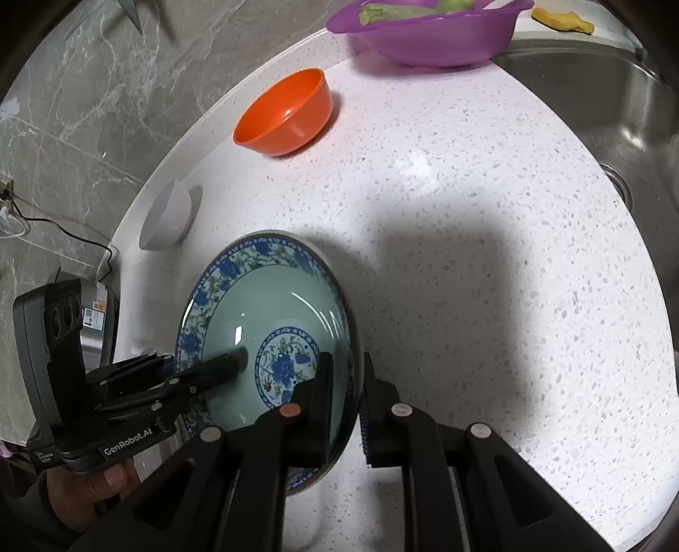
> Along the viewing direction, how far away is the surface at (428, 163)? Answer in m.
0.150m
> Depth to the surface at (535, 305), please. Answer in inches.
4.0in
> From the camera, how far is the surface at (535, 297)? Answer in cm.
10.2cm
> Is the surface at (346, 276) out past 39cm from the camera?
nope
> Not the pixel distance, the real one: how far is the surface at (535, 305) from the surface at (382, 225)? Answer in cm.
10.0cm
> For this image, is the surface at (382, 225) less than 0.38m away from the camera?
yep
